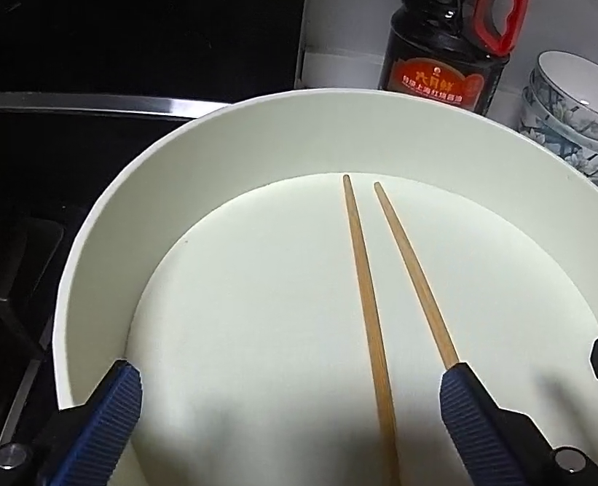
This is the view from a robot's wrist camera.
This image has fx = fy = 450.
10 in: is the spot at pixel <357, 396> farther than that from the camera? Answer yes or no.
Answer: no
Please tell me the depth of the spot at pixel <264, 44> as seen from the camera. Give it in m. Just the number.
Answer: 0.327
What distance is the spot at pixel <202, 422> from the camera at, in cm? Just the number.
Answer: 16.9
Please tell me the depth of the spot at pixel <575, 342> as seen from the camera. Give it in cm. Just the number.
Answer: 21.7
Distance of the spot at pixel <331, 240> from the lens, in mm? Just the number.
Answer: 248
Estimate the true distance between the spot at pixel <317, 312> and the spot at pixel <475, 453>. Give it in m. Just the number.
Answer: 0.130
